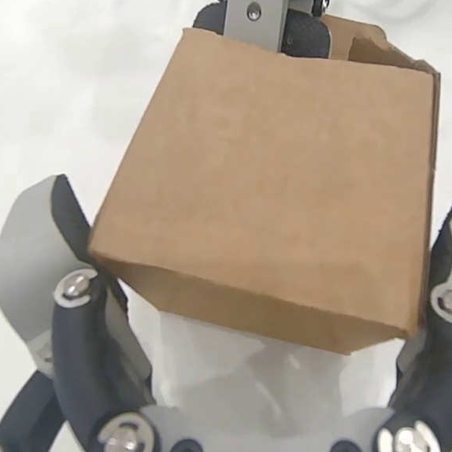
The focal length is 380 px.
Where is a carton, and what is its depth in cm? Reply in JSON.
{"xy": [279, 180], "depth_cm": 9.5}
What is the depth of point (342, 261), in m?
0.085
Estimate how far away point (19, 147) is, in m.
0.192
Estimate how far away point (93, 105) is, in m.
0.205
